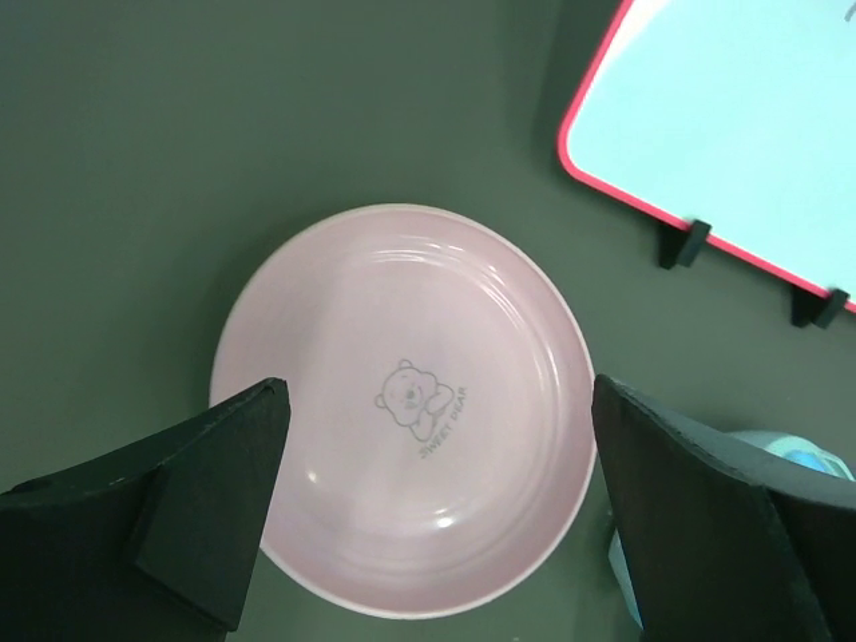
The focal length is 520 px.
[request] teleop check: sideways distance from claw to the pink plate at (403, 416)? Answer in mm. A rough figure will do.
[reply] Left: 18mm
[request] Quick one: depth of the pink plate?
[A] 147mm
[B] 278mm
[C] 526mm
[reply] B
